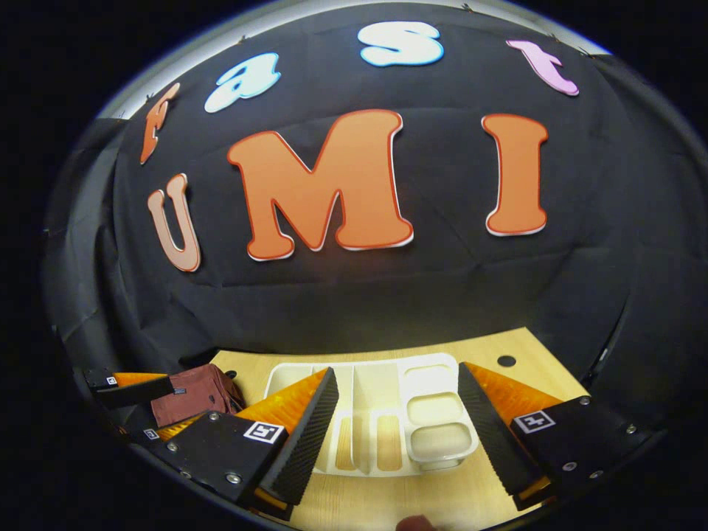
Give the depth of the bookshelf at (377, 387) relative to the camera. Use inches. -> About 15.7 inches
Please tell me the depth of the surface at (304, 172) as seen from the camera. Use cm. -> About 40.4 centimetres
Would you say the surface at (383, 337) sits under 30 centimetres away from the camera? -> No
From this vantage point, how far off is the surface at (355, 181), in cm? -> About 39.5 centimetres
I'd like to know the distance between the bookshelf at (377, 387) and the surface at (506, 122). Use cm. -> About 63.4 centimetres
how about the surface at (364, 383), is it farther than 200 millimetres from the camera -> Yes
